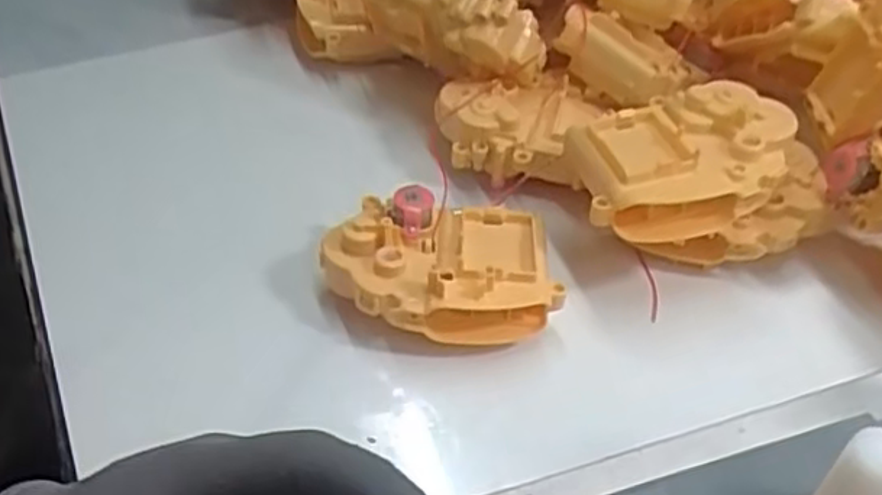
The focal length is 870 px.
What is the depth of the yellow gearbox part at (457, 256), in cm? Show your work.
Endpoints: (320, 240), (564, 301)
Actual size ≈ 11.1 cm
Size in pixels = √((564 − 320)² + (301 − 240)²) = 252 px
Distance = focal length × actual size ÷ size in pixels = 870 × 11.1 ÷ 252 = 38.3 cm
